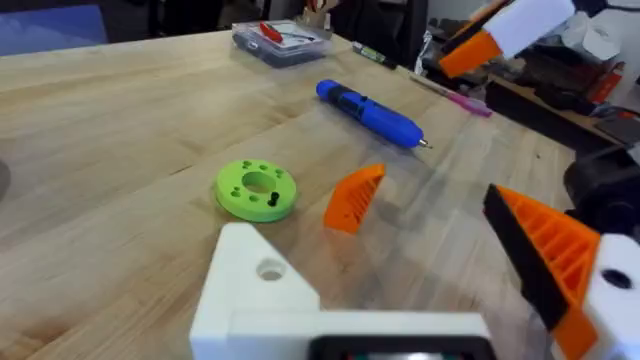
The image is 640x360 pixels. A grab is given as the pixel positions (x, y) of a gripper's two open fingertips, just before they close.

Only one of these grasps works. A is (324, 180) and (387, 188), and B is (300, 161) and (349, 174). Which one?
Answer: A

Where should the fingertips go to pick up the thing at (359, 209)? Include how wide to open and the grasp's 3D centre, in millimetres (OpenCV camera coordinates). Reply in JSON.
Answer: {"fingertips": [[333, 184], [383, 194]], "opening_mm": 56, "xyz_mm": [43, 6, 381]}

